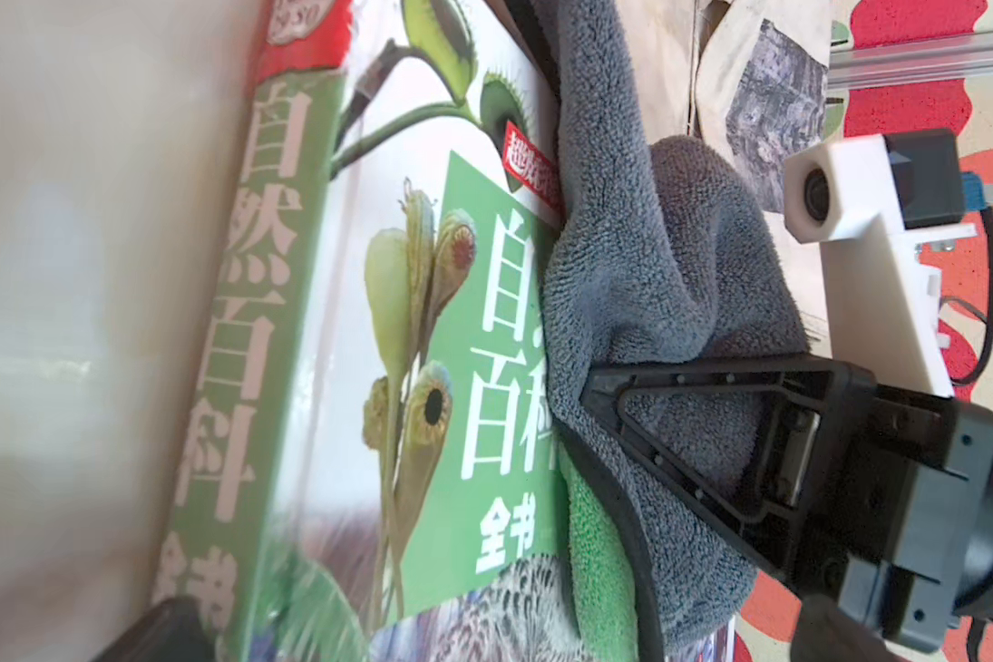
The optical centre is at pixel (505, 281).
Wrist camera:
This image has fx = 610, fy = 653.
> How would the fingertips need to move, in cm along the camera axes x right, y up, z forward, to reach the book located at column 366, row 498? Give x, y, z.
(-2.6, 0.9, 2.6)
